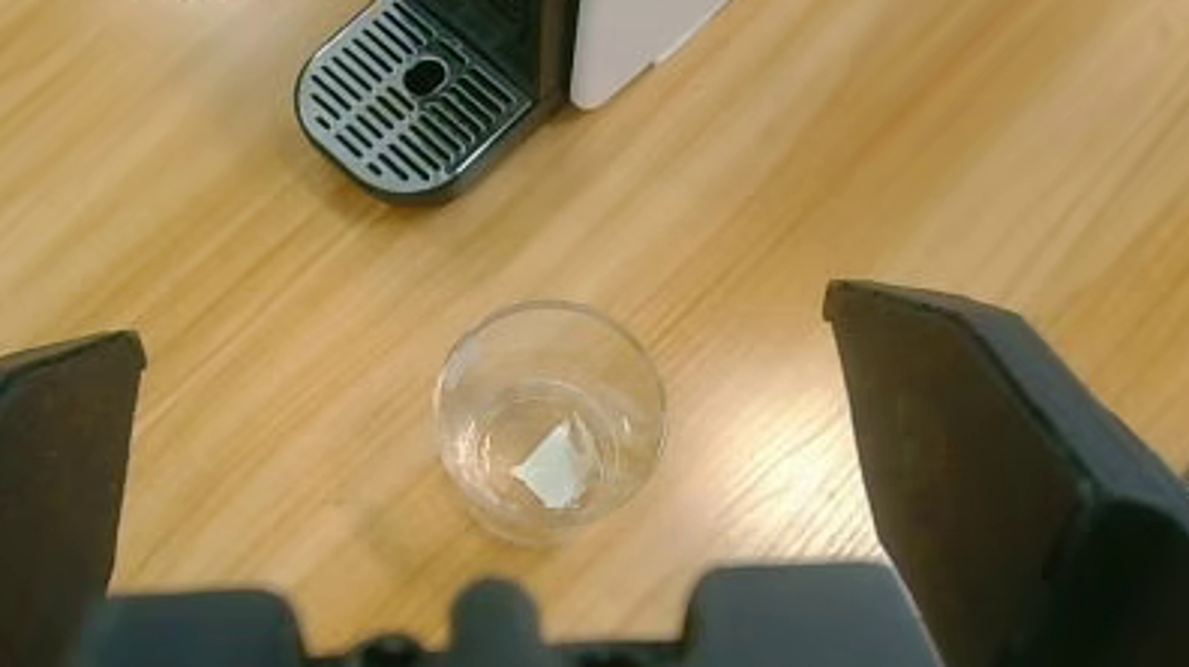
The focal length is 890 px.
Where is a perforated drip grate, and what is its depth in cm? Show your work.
Location: (400, 100)
Endpoints: (346, 171), (461, 39)
Size in the image = sqrt((461 - 346)^2 + (171 - 39)^2) = 175 px
Real size: about 7.5 cm
Distance = focal length * real size / size in the image = 890 * 7.5 / 175 = 38.1 cm
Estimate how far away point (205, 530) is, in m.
0.35
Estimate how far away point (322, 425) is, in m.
0.36
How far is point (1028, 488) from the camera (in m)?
0.08
